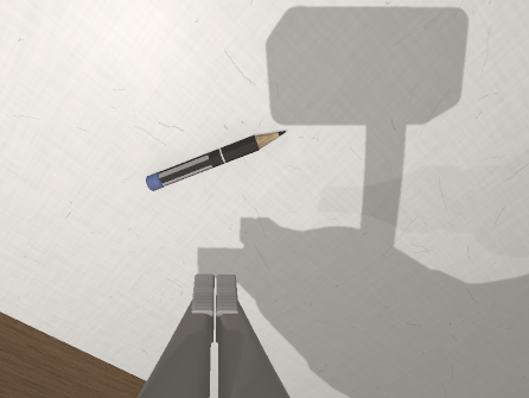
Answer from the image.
The gripper's remaining advance to be level with the spot at pixel (478, 59) is 92mm.
Moving straight along its axis, the tool tip reaches the level of the spot at pixel (297, 138) after 90mm.
In the photo, the spot at pixel (297, 138) is found to the right of the gripper.
The approach-axis offset between the TCP and the pencil is 78mm.
Relative to the camera, the spot at pixel (505, 257) sits at a depth of 249mm.
